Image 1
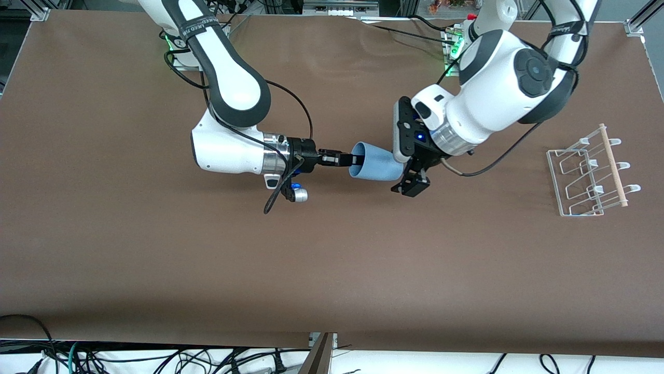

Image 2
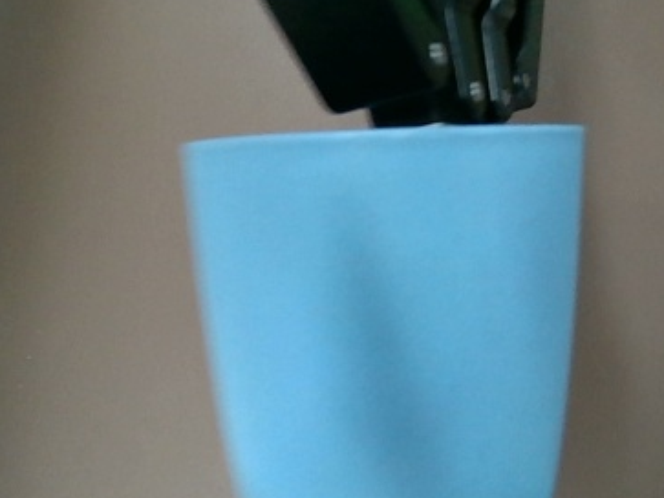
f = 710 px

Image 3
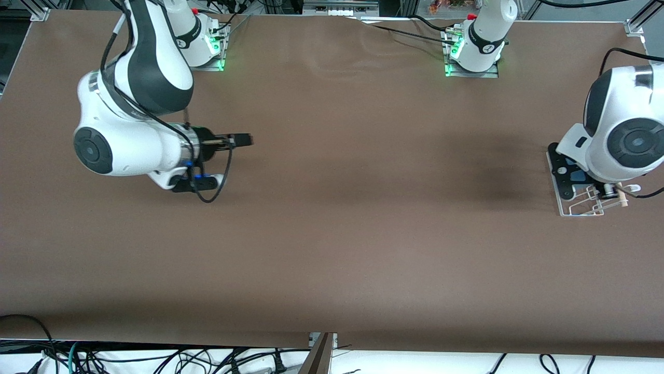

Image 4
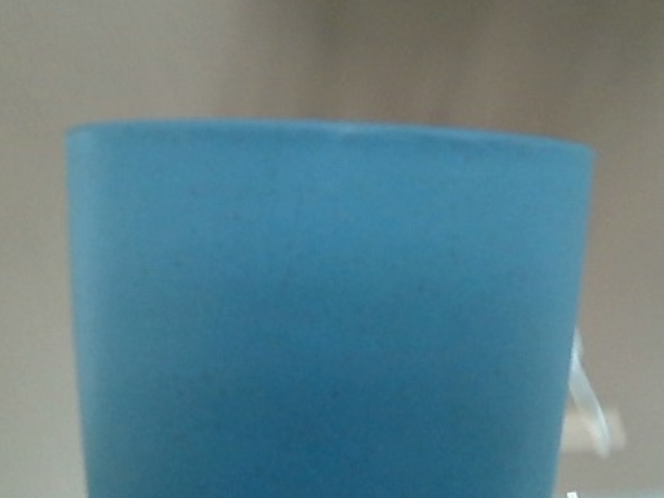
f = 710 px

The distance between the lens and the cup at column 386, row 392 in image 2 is 0.140 m.
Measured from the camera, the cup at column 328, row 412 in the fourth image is 0.116 m away.
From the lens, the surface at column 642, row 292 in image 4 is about 0.556 m away.
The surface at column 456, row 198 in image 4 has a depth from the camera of 0.107 m.
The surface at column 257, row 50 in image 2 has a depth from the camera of 0.579 m.
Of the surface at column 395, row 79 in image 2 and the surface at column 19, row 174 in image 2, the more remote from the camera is the surface at column 19, row 174 in image 2.
